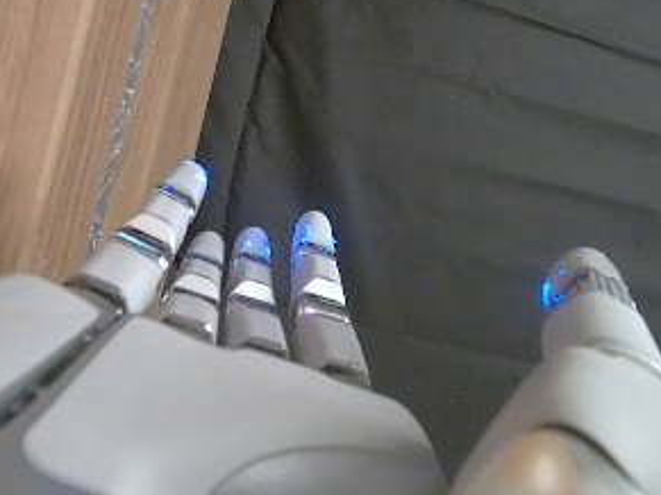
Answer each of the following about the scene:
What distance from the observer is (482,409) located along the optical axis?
0.624 m

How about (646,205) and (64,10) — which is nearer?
(64,10)

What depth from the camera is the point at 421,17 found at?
595 millimetres

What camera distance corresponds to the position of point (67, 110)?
0.235m

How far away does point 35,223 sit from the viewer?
0.230 metres

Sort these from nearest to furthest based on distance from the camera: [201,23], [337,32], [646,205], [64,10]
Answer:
[64,10] < [201,23] < [337,32] < [646,205]

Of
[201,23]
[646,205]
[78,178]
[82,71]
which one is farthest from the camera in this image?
[646,205]

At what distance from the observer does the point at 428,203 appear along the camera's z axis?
0.606 metres

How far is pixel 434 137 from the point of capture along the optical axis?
603 mm

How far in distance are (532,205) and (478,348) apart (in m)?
0.174

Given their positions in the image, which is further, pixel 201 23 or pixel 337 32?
pixel 337 32

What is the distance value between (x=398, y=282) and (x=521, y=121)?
23.4 centimetres

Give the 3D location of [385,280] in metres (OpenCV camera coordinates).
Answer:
(0.064, 0.036, 0.603)

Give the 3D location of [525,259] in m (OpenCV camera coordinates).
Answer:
(0.237, 0.013, 0.623)

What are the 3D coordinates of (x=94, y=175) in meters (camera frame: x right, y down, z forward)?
(-0.137, -0.038, 0.286)

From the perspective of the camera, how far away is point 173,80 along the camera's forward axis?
40.0 cm

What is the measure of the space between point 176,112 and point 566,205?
47.0cm

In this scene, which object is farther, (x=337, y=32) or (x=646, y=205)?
(x=646, y=205)

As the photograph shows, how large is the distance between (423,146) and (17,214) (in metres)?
0.471

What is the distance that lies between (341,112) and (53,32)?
1.345ft

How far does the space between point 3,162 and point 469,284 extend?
0.520 metres

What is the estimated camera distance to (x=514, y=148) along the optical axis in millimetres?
616

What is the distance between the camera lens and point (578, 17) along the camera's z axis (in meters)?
0.619
